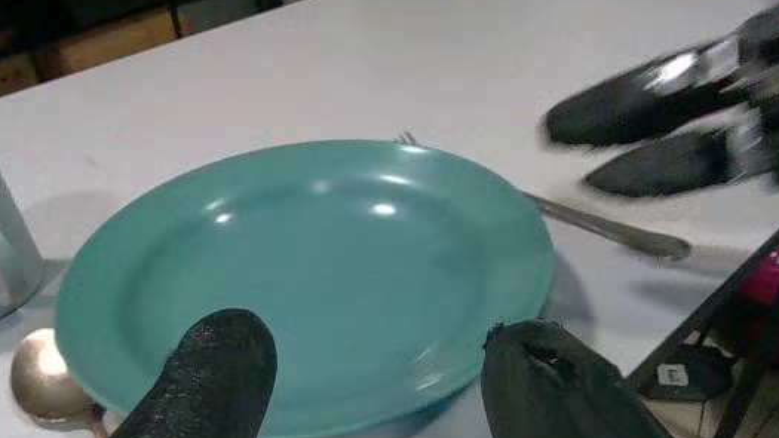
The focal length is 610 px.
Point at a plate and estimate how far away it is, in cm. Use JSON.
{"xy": [377, 254], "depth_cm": 31.3}
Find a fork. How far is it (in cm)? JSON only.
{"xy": [665, 247], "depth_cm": 29.7}
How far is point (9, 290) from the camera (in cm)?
29.7
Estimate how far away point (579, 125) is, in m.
0.23
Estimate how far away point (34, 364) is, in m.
0.28
